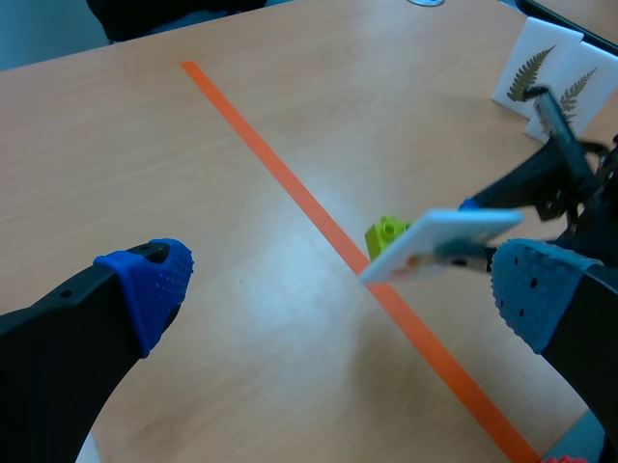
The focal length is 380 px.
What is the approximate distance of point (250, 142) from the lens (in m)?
0.430

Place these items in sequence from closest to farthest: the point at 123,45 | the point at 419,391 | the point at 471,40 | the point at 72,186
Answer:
the point at 419,391 < the point at 72,186 < the point at 123,45 < the point at 471,40

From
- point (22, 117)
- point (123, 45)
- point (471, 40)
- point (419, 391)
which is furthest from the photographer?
point (471, 40)

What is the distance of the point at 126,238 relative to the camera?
0.350 meters

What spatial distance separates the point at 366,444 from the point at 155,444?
0.480ft

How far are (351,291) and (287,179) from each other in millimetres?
142

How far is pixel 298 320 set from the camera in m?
0.315

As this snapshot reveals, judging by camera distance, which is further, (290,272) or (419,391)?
(290,272)

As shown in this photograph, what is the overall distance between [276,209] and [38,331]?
1.040 feet

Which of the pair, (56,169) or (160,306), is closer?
(160,306)

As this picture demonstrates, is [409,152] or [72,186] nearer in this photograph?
[72,186]

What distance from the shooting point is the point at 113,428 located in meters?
0.263

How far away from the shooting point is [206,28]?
1.831ft

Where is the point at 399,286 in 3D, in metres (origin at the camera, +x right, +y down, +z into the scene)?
(0.077, 0.043, 0.338)

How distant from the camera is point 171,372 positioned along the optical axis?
0.286m

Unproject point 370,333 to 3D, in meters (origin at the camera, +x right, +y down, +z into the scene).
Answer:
(0.048, 0.078, 0.312)

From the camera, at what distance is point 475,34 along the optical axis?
0.597 m

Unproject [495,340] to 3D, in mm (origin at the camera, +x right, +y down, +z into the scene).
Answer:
(153, 86, 315)

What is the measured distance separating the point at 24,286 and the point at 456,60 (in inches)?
23.43

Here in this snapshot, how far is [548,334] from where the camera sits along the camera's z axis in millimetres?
88

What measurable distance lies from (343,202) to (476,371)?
196 mm

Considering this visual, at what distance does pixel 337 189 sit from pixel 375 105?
15.4 centimetres

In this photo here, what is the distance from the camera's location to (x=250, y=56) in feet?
1.723
